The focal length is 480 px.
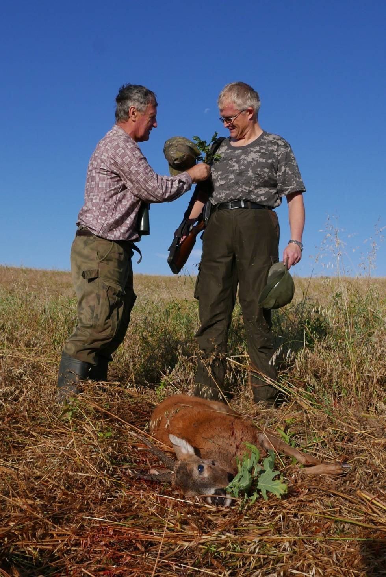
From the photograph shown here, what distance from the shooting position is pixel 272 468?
2955mm

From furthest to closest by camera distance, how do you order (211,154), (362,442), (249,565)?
(211,154) → (362,442) → (249,565)

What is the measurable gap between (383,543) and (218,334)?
102 inches

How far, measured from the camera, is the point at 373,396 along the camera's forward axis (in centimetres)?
423

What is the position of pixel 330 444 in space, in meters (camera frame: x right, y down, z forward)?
(0.99, 1.12, 3.42)

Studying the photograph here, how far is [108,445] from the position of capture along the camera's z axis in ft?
11.0

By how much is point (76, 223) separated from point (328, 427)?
9.35 feet

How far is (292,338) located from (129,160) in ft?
9.29

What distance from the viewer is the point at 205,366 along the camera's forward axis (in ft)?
15.0

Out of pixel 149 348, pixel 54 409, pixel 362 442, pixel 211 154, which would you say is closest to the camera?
pixel 362 442

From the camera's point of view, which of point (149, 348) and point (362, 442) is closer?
point (362, 442)

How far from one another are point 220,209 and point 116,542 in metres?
3.12

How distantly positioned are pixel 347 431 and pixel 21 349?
387cm

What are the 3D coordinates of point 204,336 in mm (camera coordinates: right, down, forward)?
(113, 483, 4809)

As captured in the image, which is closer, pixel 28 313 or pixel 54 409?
pixel 54 409

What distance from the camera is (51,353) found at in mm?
5410

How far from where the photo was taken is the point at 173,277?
772 inches

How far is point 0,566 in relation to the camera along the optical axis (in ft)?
7.64

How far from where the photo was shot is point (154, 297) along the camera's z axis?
941 cm

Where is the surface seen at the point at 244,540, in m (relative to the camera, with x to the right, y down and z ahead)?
(0.26, 1.30, 2.45)

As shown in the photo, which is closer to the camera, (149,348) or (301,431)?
(301,431)

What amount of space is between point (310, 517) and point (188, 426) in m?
1.08

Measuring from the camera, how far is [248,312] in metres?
4.61
